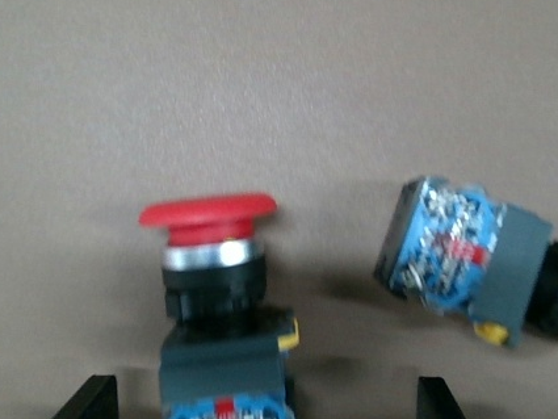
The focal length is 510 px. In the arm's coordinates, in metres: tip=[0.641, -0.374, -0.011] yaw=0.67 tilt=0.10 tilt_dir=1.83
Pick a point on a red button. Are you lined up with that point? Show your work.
Red button: pixel (221, 335)
Going straight down, the gripper lands at: (268, 388)
Error right in the image: about -0.012 m
Error up in the image: about 0.025 m
Image right, in the arm's axes = (cos(yaw), sin(yaw)) = (cos(0.67), sin(0.67)) = (0.784, 0.621)
Image up, in the arm's axes = (-sin(yaw), cos(yaw)) = (-0.621, 0.784)
Move = error right * image right + error up * image up = -0.012 * (0.784, 0.621) + 0.025 * (-0.621, 0.784) = (-0.025, 0.012) m
Target = tip + move = (0.641, -0.374) + (-0.025, 0.012) = (0.616, -0.362) m
Distance to move = sqrt((-0.025)^2 + 0.012^2) = 0.028 m
Lined up (within 0.02 m)? 0.028 >= 0.02, so no
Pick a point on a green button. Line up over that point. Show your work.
Green button: pixel (520, 276)
Going straight down, the gripper lands at: (268, 388)
Error right in the image: about 0.072 m
Error up in the image: about 0.038 m
Image right, in the arm's axes = (cos(yaw), sin(yaw)) = (cos(0.67), sin(0.67)) = (0.784, 0.621)
Image up, in the arm's axes = (-sin(yaw), cos(yaw)) = (-0.621, 0.784)
Move = error right * image right + error up * image up = 0.072 * (0.784, 0.621) + 0.038 * (-0.621, 0.784) = (0.033, 0.075) m
Target = tip + move = (0.641, -0.374) + (0.033, 0.075) = (0.674, -0.299) m
Distance to move = sqrt(0.033^2 + 0.075^2) = 0.082 m
Lined up before the move (within 0.02 m)? 0.082 >= 0.02, so no
